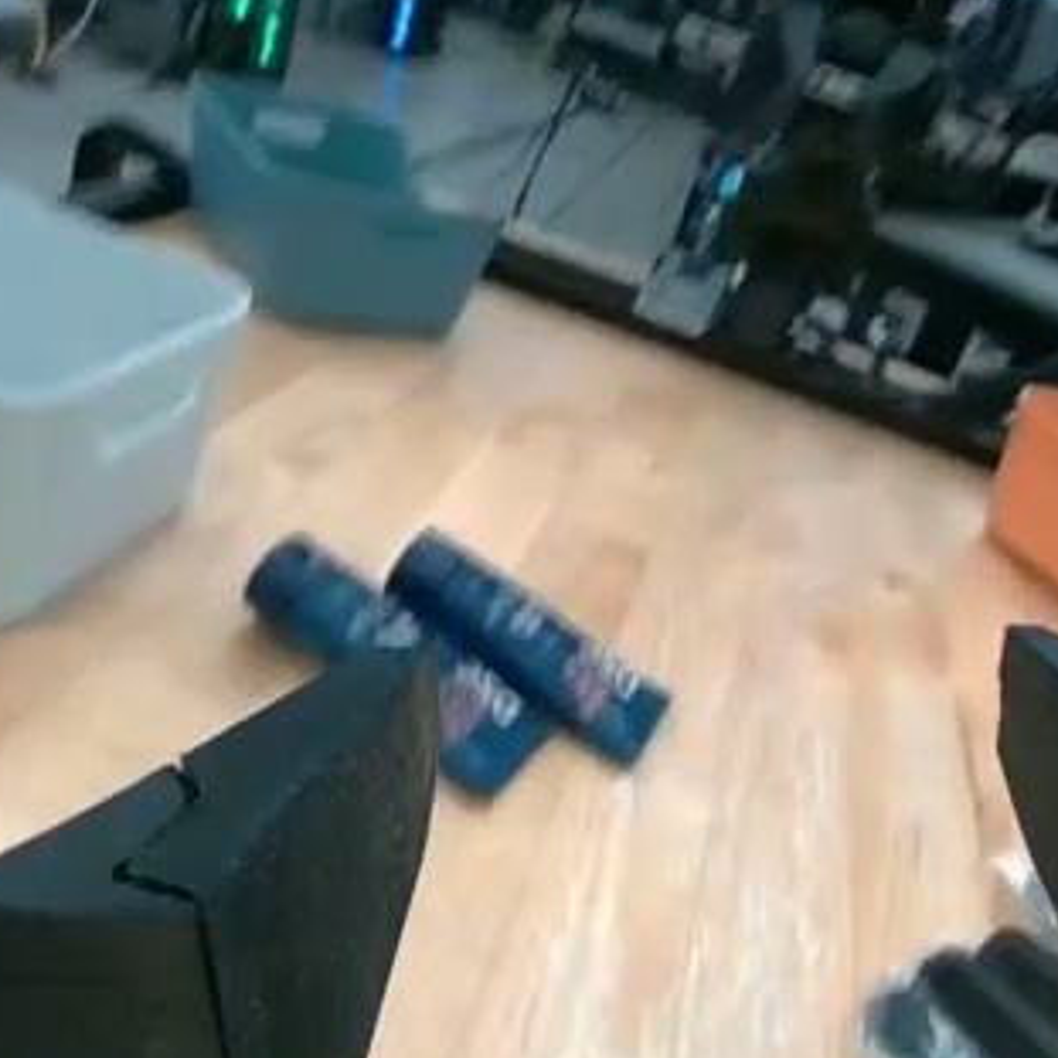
Physically, the dark blue tube at (454, 593) is about 10.2 centimeters in length.
